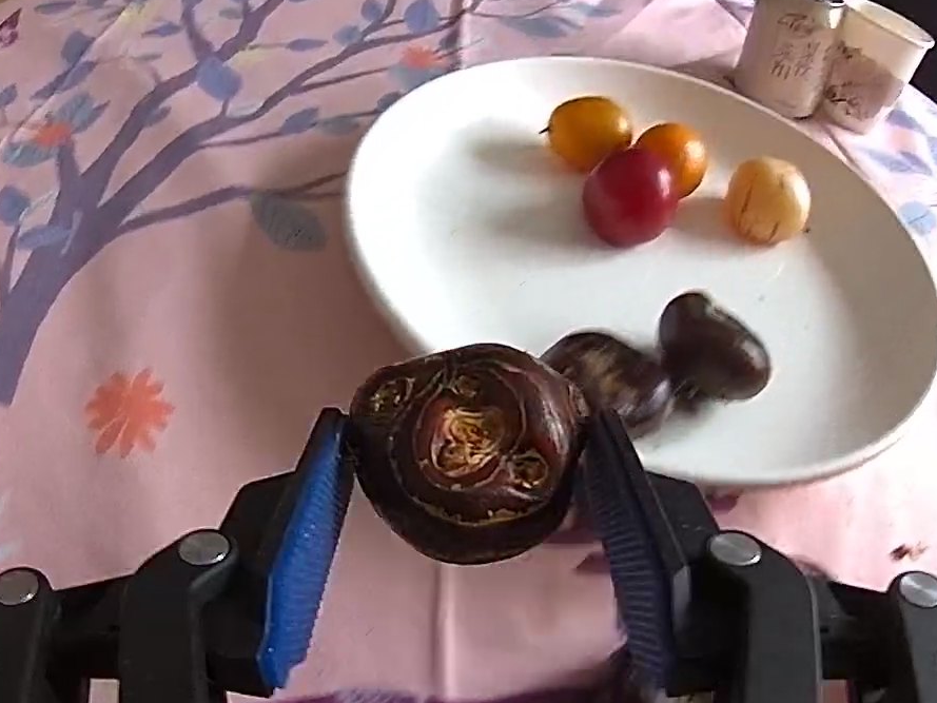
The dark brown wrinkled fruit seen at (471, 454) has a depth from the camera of 0.106 m.
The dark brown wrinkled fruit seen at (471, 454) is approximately 0.041 m in width.
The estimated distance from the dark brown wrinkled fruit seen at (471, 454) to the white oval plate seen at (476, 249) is 0.159 m.
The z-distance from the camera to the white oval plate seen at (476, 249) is 0.260 m.
